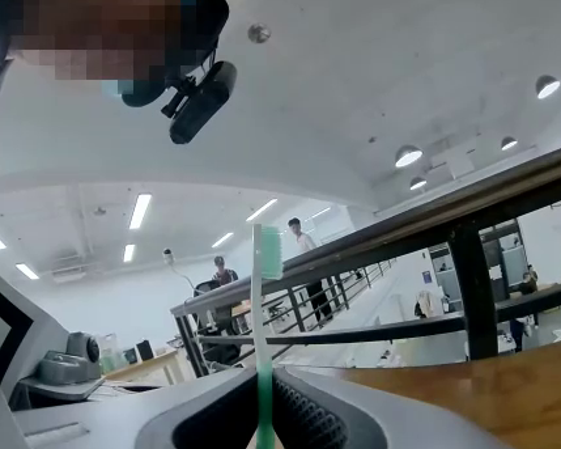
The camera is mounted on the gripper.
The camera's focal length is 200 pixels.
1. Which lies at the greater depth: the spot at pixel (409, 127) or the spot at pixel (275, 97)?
the spot at pixel (409, 127)
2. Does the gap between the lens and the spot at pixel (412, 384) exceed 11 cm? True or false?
true
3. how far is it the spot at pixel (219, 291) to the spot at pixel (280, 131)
272 cm
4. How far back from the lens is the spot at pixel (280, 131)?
291 cm
